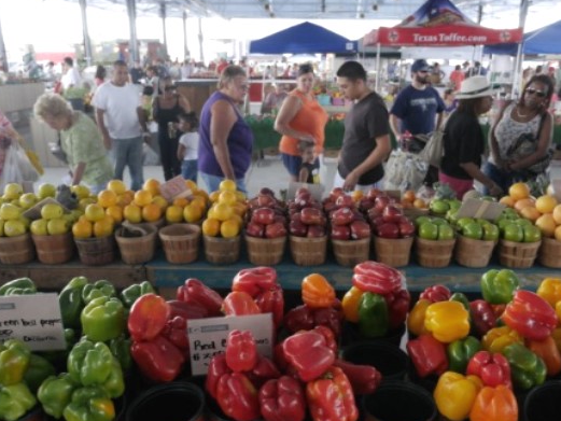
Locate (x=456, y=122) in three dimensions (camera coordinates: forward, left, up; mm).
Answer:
(3662, -1252, 629)

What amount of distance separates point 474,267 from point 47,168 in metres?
7.36

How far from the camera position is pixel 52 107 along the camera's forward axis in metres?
3.78

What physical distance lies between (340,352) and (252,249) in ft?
4.06

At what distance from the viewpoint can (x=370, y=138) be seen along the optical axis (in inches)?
143

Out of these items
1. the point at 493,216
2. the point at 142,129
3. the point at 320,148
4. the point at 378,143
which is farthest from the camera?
the point at 142,129

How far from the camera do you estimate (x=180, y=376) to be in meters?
1.35

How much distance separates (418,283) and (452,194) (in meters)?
0.90

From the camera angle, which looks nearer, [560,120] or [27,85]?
[560,120]

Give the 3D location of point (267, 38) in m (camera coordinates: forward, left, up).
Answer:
(8.22, 0.20, 2.73)

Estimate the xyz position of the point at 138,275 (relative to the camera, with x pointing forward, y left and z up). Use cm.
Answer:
(266, 73, -33)

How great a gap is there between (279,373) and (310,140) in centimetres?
357

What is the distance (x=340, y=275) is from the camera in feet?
8.46

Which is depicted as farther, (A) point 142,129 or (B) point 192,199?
(A) point 142,129

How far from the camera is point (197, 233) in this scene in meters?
2.67

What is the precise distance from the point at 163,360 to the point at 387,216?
159 cm

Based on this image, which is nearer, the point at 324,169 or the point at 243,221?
the point at 243,221

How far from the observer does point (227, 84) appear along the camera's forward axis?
3.60 m

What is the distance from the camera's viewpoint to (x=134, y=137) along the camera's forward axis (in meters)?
5.39

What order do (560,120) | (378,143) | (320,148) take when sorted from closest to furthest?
(378,143) < (320,148) < (560,120)

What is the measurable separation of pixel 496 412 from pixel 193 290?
2.88 feet

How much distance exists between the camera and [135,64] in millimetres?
21822

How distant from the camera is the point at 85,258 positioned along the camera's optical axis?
8.67ft
